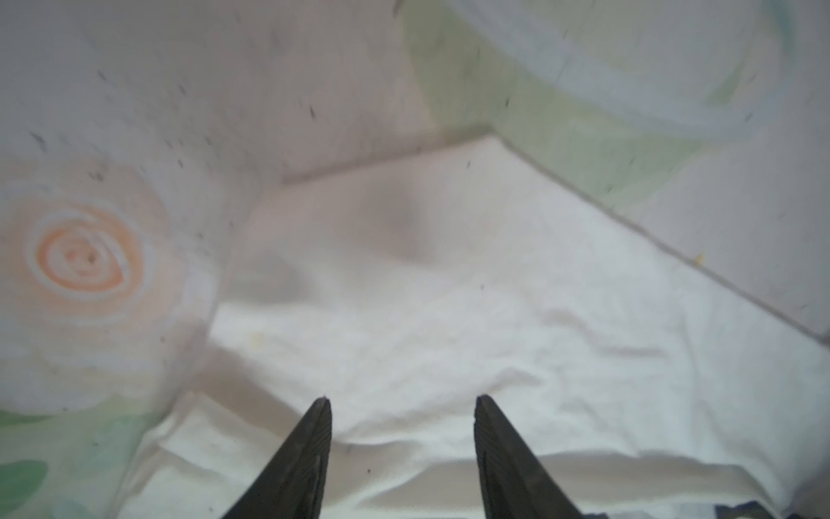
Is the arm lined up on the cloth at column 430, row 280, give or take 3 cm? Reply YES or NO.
YES
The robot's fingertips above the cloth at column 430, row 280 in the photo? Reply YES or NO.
NO
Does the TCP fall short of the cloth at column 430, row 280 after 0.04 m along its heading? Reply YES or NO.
YES
